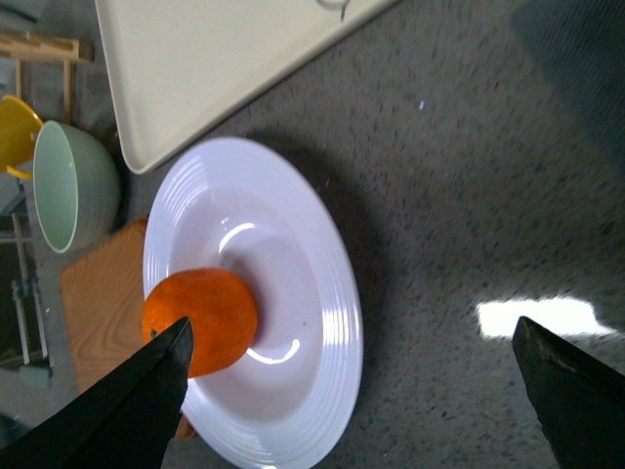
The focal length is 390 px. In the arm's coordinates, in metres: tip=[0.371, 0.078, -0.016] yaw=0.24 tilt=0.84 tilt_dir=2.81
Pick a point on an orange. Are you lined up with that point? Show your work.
Orange: at (209, 295)
Spot straight below the gripper: (489, 271)
Error right in the image ~ -0.158 m
Error up in the image ~ -0.033 m
Image right, in the arm's axes = (cos(yaw), sin(yaw)) = (cos(0.24), sin(0.24)) = (0.971, 0.238)
Image up, in the arm's axes = (-sin(yaw), cos(yaw)) = (-0.238, 0.971)
Move = error right * image right + error up * image up = -0.158 * (0.971, 0.238) + (-0.033) * (-0.238, 0.971) = (-0.146, -0.070) m
Goal = tip + move = (0.371, 0.078) + (-0.146, -0.070) = (0.225, 0.008) m
Distance to move = sqrt((-0.146)**2 + (-0.070)**2) = 0.162 m
Lined up (within 0.02 m)? 0.162 >= 0.02, so no
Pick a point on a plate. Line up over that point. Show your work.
Plate: at (235, 209)
Spot straight below the gripper: (489, 271)
Error right in the image ~ -0.171 m
Error up in the image ~ 0.021 m
Image right, in the arm's axes = (cos(yaw), sin(yaw)) = (cos(0.24), sin(0.24)) = (0.971, 0.238)
Image up, in the arm's axes = (-sin(yaw), cos(yaw)) = (-0.238, 0.971)
Move = error right * image right + error up * image up = -0.171 * (0.971, 0.238) + 0.021 * (-0.238, 0.971) = (-0.171, -0.020) m
Goal = tip + move = (0.371, 0.078) + (-0.171, -0.020) = (0.200, 0.058) m
Distance to move = sqrt((-0.171)**2 + (-0.020)**2) = 0.172 m
Already lined up (within 0.02 m)? 0.172 >= 0.02, so no
